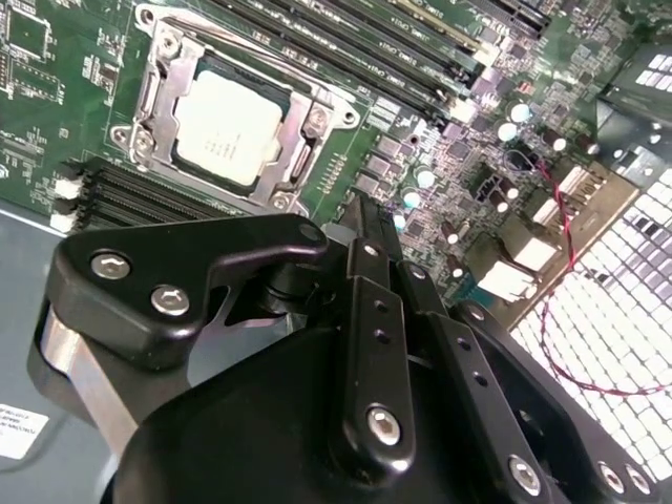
**How far does the small flat silvery-grey square cpu at (229, 130) lie from the point of view of this shot?**
18.7 cm

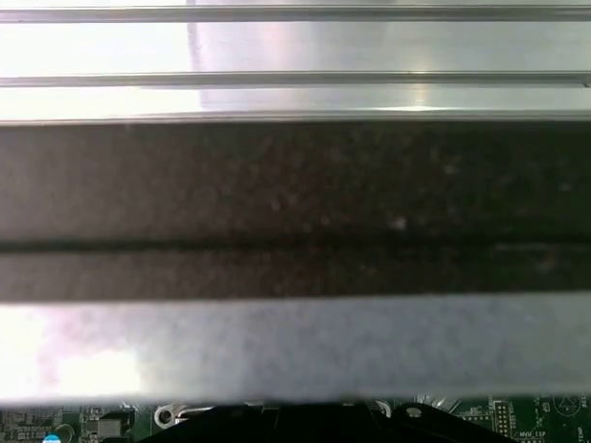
**How far does the point at (296, 103) lie from the point of view of this shot?**
21.3 cm

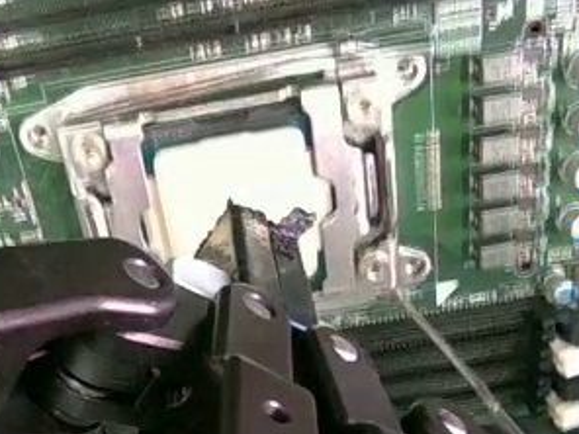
**How far does the point at (231, 276) lie from the point of view of this shot?**
14.1 cm

